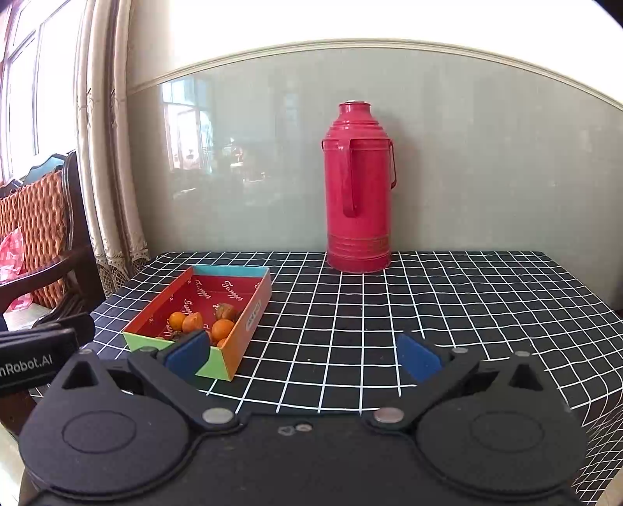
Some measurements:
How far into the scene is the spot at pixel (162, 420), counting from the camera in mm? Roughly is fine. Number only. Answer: 50
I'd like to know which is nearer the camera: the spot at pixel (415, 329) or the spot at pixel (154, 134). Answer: spot at pixel (415, 329)
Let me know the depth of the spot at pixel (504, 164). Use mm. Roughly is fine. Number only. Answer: 587
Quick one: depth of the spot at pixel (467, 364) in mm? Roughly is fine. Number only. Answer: 75
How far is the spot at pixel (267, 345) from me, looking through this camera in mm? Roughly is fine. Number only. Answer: 407
